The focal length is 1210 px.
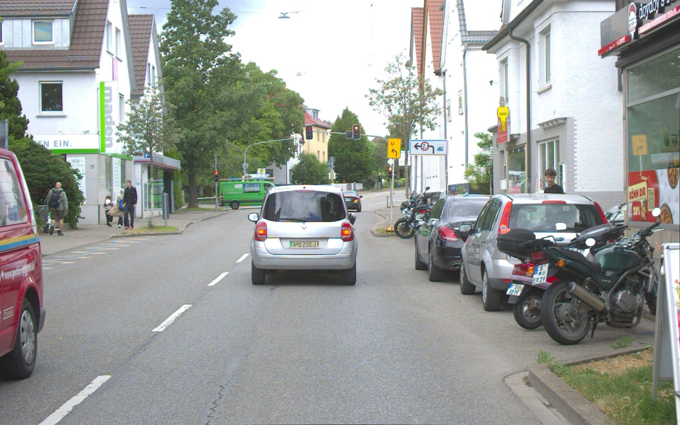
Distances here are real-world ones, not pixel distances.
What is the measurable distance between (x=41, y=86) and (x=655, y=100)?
33730 mm

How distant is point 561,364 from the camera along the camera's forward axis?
9.88m

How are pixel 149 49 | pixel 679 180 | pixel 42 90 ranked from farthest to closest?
pixel 149 49 → pixel 42 90 → pixel 679 180

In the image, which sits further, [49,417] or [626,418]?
[49,417]

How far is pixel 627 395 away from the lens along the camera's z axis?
8.23m

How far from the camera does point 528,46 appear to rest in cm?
3781

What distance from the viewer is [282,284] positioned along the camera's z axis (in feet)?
63.4

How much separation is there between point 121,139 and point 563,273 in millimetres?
42745

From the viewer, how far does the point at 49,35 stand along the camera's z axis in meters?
52.7

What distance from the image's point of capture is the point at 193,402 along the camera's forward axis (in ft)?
28.4

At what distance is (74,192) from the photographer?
4016 cm

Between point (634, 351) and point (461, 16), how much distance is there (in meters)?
46.6

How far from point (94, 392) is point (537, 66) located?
29.4m

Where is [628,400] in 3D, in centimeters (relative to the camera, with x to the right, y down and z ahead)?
(192, 126, 800)

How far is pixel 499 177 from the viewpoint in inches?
1891

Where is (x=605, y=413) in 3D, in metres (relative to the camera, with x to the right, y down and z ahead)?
(1.71, 1.31, 7.78)

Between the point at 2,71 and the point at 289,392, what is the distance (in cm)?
3186

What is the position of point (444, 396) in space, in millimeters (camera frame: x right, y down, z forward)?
(797, 1389, 9038)

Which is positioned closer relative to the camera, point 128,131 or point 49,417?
point 49,417

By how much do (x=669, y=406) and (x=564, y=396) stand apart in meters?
0.95

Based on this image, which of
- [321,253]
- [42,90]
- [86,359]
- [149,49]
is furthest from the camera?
[149,49]

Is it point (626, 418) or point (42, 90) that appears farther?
point (42, 90)

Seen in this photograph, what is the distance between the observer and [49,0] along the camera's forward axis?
53465 mm
